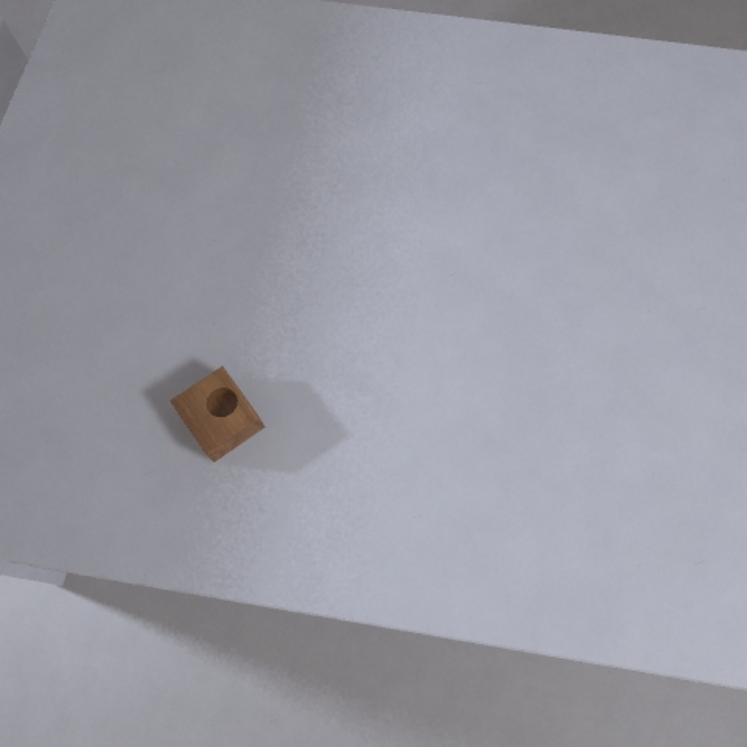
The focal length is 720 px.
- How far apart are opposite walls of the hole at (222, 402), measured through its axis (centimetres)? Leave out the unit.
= 3
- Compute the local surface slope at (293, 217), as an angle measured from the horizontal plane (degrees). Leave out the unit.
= 0
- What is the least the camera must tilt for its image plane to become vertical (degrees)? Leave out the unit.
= 69
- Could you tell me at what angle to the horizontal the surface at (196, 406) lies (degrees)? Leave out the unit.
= 0
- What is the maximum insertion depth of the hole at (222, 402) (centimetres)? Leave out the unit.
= 2
